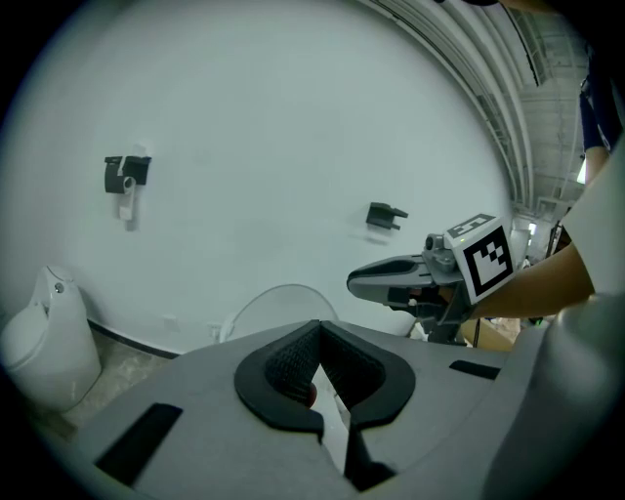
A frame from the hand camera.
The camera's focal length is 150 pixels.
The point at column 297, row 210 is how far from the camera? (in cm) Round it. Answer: around 56 cm
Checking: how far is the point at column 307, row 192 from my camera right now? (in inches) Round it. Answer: around 22 in
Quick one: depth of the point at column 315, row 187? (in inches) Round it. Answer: around 22 in
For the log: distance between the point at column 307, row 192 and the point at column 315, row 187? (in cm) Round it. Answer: around 4 cm
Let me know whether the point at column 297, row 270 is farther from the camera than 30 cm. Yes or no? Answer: yes
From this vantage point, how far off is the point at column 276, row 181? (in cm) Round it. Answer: around 51 cm
